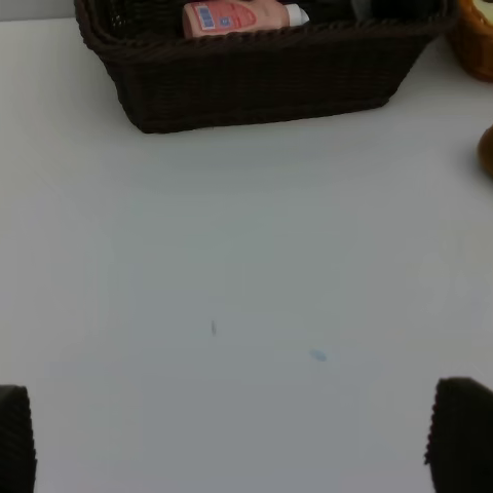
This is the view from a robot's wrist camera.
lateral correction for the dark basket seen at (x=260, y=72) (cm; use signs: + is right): 3.6
